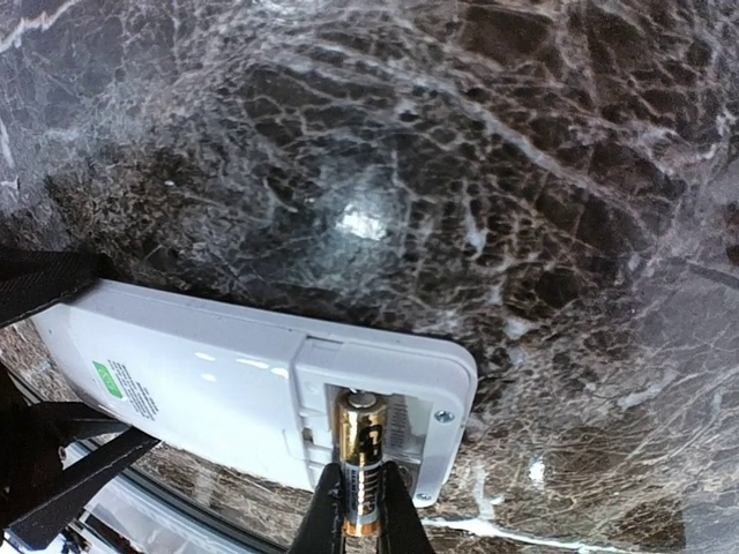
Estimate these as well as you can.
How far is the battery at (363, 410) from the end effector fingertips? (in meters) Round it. 0.03 metres
